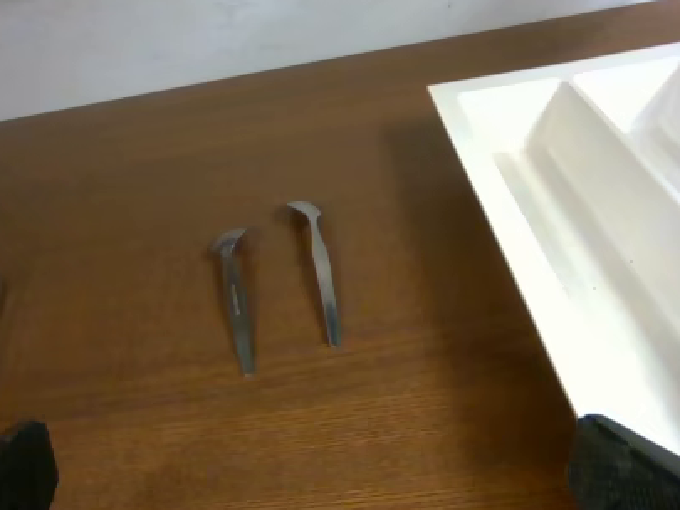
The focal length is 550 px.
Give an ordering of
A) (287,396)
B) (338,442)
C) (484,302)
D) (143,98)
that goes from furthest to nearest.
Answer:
(143,98)
(484,302)
(287,396)
(338,442)

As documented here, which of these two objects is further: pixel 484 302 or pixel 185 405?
pixel 484 302

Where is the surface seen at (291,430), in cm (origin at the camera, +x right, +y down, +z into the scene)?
(-2.4, 8.5, 26.2)

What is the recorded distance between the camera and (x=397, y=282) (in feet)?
1.07

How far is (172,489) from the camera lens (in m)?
0.25

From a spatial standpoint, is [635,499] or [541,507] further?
[541,507]

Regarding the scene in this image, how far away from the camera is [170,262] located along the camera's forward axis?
36.9cm

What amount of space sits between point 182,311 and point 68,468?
0.351ft

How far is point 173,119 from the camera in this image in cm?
53.1

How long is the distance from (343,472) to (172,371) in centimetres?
11.4

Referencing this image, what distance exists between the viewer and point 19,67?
0.56 meters

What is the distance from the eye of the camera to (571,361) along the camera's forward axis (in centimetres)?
21.3

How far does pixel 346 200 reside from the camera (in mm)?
392

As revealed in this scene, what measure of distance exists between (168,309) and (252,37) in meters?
0.35

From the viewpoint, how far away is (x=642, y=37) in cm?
51.7

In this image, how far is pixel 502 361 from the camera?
276mm

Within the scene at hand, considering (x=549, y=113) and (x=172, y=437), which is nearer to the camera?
(x=172, y=437)

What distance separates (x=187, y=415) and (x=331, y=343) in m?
0.08

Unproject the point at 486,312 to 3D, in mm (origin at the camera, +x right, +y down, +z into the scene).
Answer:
(79, 32, 300)

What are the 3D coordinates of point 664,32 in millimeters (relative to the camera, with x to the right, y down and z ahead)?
(304, -209, 520)

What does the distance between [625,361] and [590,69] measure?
0.22m

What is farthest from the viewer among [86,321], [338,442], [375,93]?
[375,93]

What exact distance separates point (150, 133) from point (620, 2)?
50.3 centimetres
